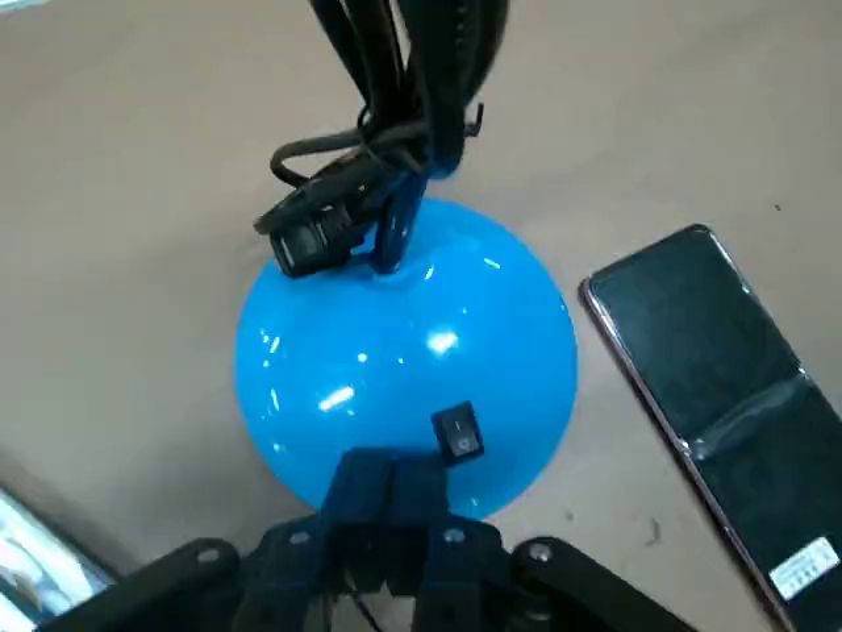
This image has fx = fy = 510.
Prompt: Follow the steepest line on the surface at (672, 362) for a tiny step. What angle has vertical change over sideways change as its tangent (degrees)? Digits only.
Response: 2

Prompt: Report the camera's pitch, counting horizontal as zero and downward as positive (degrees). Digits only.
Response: 73

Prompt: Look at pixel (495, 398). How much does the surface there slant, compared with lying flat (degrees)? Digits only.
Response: 3

